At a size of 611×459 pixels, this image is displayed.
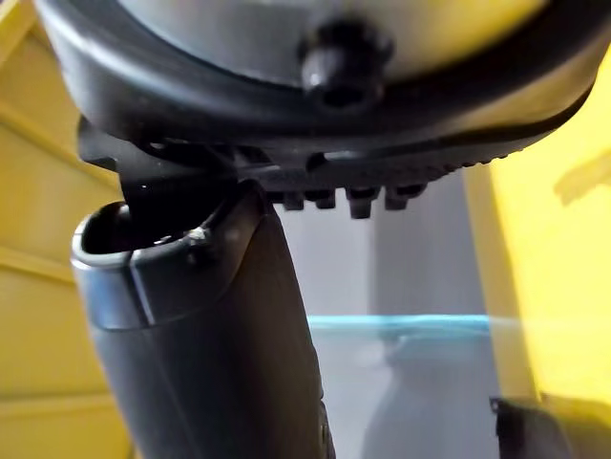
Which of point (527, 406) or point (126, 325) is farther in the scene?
point (527, 406)

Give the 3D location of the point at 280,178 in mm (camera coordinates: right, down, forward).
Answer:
(-9, -15, 79)

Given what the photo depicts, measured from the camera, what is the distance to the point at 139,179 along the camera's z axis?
6.9cm

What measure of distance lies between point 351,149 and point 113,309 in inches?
2.35

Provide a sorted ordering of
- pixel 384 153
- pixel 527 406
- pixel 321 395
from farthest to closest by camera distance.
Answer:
pixel 527 406 → pixel 321 395 → pixel 384 153

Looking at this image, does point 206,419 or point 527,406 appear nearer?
point 206,419

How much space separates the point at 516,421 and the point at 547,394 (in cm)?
3.2

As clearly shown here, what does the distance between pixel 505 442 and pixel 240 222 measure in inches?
9.09

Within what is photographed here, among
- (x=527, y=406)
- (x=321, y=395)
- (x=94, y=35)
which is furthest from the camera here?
(x=527, y=406)

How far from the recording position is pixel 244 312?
0.065 m

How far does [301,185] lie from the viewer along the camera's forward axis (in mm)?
82

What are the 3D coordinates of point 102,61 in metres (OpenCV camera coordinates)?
(-0.037, -0.031, 0.051)

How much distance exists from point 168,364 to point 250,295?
22 mm

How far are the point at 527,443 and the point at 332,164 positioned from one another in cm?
18.3

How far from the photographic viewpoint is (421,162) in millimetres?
74

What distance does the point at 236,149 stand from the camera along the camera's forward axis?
0.069m

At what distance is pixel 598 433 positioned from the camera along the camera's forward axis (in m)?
0.147

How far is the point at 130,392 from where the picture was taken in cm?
6.4

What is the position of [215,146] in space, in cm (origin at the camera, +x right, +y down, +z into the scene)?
(-2.3, -2.1, 7.0)

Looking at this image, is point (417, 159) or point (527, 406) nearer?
point (417, 159)

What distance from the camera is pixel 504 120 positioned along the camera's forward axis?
0.203ft

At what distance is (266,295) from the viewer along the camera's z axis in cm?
7.3
